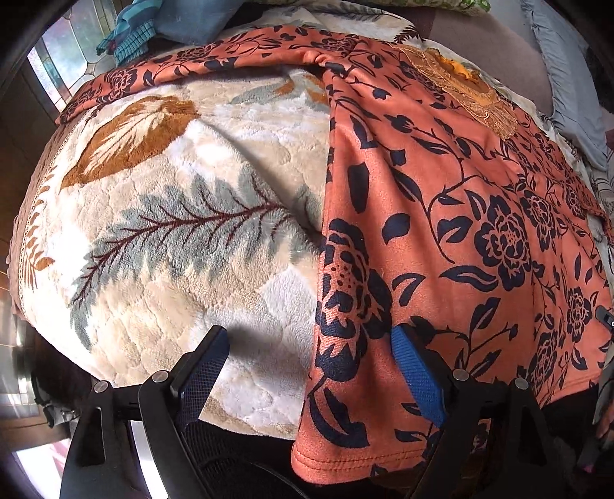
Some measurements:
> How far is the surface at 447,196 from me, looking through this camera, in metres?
0.142
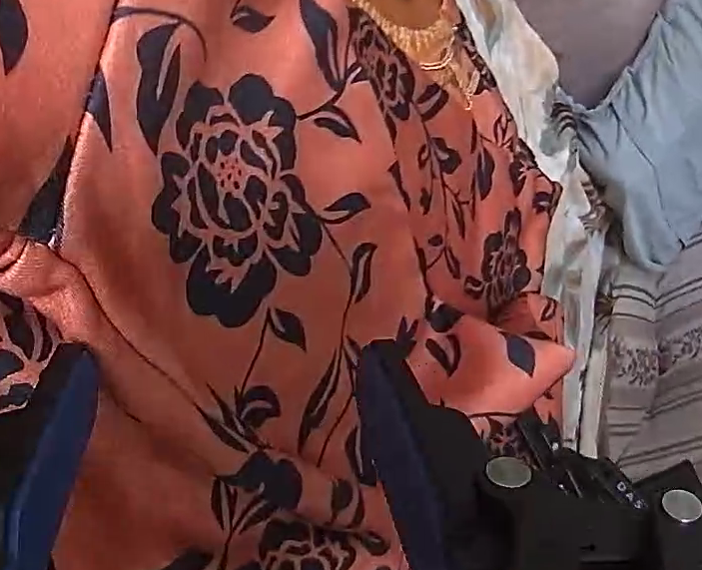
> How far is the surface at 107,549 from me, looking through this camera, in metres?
0.133
